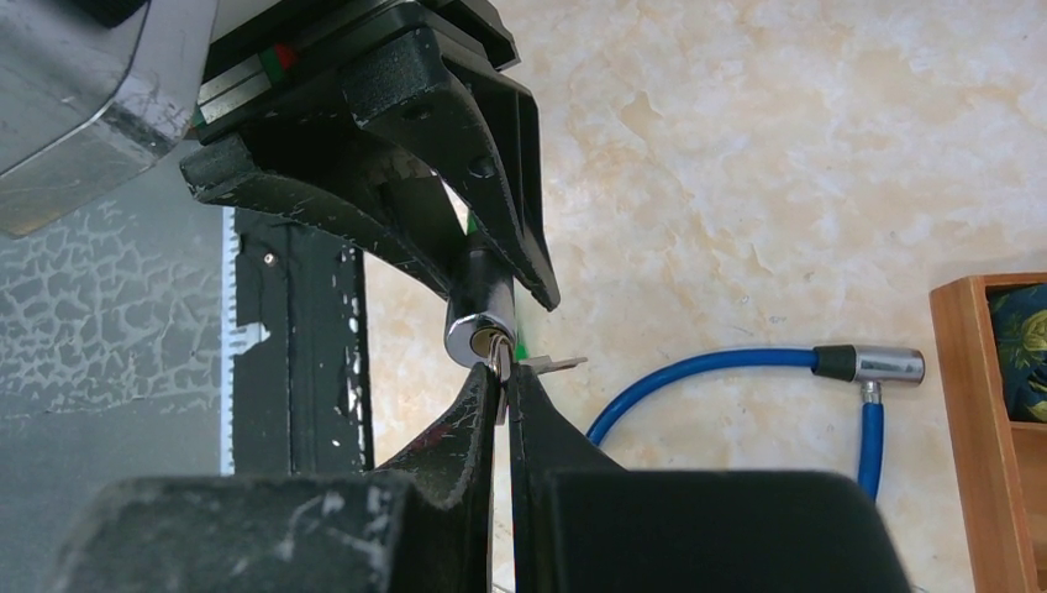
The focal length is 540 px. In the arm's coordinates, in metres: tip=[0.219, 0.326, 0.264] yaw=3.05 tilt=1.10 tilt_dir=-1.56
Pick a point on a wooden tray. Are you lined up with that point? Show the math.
Wooden tray: pixel (998, 445)
Spot straight below the gripper: (578, 403)
Gap right in the image: about 0.237 m
Gap up in the image: about -0.025 m
Image right, in the arm's axes = (cos(yaw), sin(yaw)) = (cos(3.05), sin(3.05)) = (-0.996, 0.091)
Image up, in the arm's axes = (-sin(yaw), cos(yaw)) = (-0.091, -0.996)
Move = gap right * image right + gap up * image up = 0.237 * (-0.996, 0.091) + (-0.025) * (-0.091, -0.996) = (-0.234, 0.046) m
Target = tip + move = (0.219, 0.326) + (-0.234, 0.046) = (-0.015, 0.372) m
Length of the move = sqrt((-0.234)^2 + 0.046^2) = 0.238 m
Lined up (within 0.02 m)? 0.238 >= 0.02, so no
